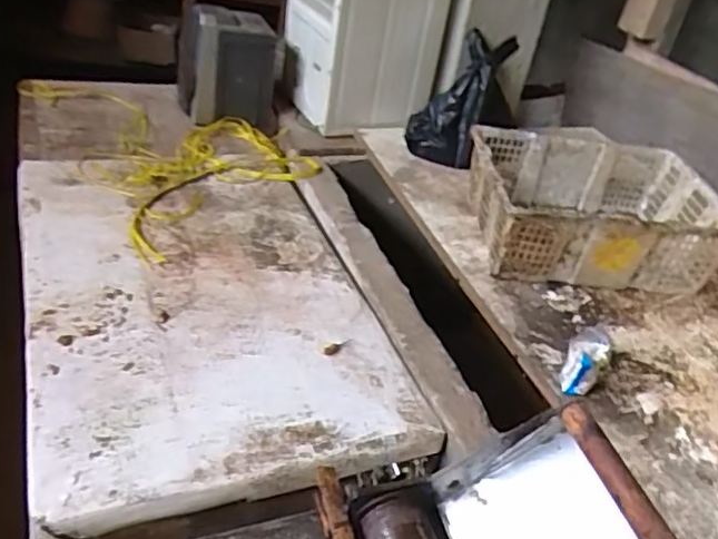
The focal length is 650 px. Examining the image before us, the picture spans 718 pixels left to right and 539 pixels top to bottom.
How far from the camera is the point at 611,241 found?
3.899 feet

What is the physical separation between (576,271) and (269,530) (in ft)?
2.535

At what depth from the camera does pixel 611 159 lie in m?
1.429

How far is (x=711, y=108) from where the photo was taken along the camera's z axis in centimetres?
151.3

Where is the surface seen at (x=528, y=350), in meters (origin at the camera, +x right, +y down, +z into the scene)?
(0.282, 0.135, 1.076)

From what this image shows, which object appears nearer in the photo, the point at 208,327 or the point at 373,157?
the point at 208,327

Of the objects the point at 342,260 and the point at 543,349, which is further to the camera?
the point at 342,260

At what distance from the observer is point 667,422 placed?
98.2cm

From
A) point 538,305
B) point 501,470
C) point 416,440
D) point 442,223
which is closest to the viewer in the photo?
point 501,470

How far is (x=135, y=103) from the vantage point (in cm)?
167.3

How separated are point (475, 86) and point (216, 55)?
0.630 meters

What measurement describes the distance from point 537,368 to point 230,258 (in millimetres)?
584

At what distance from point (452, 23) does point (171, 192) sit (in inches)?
34.90

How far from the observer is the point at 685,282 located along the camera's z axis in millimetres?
1258

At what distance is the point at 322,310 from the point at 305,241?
0.721 ft

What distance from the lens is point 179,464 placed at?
835mm

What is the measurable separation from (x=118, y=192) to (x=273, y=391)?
0.639 m

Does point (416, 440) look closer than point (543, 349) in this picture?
Yes

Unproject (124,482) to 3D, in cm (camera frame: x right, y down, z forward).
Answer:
(-28.8, 26.2, 79.9)

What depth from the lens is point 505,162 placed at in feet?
4.716

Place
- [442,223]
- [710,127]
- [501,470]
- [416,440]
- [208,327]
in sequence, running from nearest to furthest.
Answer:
[501,470]
[416,440]
[208,327]
[442,223]
[710,127]

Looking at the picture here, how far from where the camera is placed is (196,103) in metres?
1.533

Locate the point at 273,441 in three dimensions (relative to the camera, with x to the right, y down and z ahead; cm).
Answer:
(-11.7, 23.6, 88.9)
